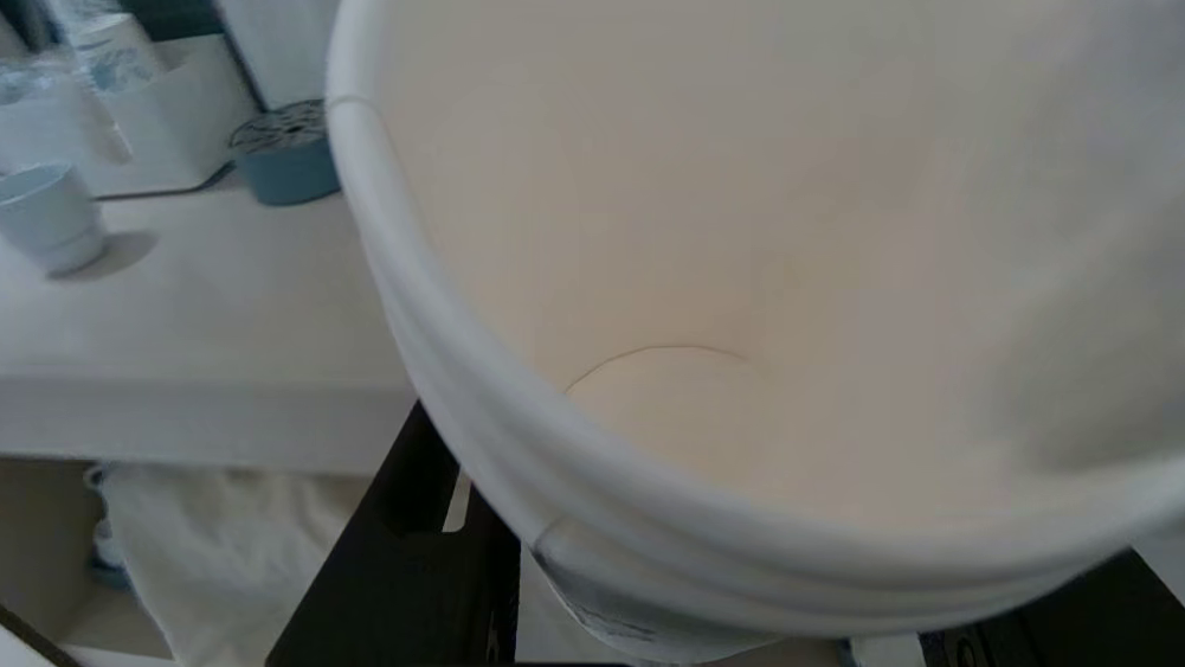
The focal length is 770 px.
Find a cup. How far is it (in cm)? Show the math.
Location: (40, 207)
Edge pixels: (17, 173), (76, 269)
Apparent size = √((76 - 17)² + (269 - 173)²) = 113 px
Real size ≈ 9.6 cm
Depth = focal length · real size / apparent size = 770 · 9.6 / 113 = 65.4 cm
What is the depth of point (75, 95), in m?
0.716
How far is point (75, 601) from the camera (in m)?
1.001
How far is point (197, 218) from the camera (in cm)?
70.6
